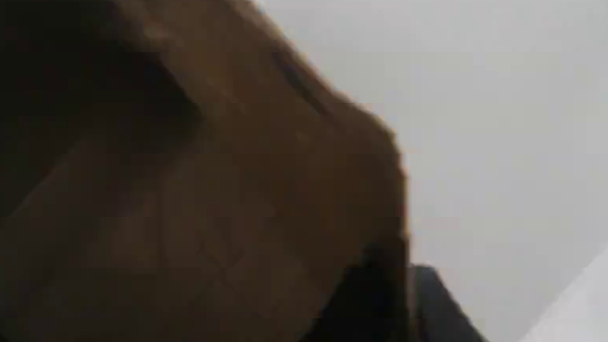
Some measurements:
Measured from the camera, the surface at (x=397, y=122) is 0.362 meters away.
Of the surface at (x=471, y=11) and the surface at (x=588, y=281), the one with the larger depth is the surface at (x=471, y=11).
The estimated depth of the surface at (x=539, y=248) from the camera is 0.313 meters.
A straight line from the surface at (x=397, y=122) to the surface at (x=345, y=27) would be 0.063 meters long.
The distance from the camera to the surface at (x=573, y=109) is 0.309 meters.
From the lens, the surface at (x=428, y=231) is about 0.346 meters away.
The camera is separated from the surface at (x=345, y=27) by 0.387 meters.
